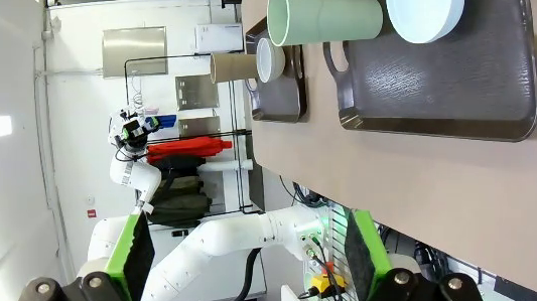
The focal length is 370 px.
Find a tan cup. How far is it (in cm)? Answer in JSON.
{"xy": [227, 66], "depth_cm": 99.6}
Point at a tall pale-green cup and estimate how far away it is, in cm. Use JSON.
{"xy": [304, 16], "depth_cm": 46.3}
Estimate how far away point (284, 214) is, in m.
1.110
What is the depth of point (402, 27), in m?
0.397
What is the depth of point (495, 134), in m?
0.313
